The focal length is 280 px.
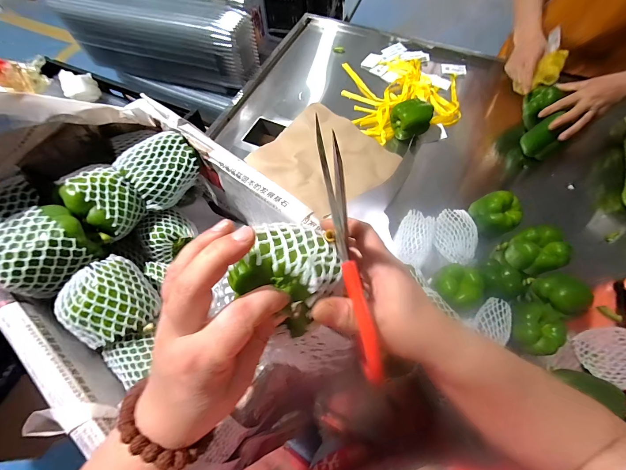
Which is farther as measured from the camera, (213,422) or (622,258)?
(622,258)

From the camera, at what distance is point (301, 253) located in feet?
0.69

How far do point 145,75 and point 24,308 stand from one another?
3.108ft

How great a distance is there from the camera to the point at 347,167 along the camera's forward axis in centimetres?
74.8

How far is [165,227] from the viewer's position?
1.536ft

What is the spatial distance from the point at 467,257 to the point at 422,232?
9.9 cm

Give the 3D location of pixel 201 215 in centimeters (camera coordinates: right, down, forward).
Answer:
(-24.4, -4.3, 61.4)

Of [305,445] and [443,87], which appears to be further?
[305,445]

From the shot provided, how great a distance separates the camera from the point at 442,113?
805mm

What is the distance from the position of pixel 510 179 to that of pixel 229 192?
78.1cm

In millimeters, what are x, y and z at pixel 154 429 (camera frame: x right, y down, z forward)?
(-100, 123, 177)

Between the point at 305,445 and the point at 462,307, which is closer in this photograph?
the point at 462,307

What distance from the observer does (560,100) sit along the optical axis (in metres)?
0.66

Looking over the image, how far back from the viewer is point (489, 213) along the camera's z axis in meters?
0.59

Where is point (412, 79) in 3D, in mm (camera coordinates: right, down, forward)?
(306, -480, 863)

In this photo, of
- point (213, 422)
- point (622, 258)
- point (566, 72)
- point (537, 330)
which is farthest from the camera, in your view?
point (566, 72)

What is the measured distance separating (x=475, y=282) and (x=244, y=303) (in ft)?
1.60

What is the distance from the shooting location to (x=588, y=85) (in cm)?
64.4

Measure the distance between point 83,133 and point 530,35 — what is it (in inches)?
40.40

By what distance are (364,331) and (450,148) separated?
0.75m

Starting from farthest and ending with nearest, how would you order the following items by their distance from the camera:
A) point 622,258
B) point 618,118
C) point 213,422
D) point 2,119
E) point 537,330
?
point 618,118 > point 622,258 > point 537,330 > point 2,119 > point 213,422

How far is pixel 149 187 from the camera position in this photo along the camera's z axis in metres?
0.43

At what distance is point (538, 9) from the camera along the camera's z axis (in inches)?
28.20
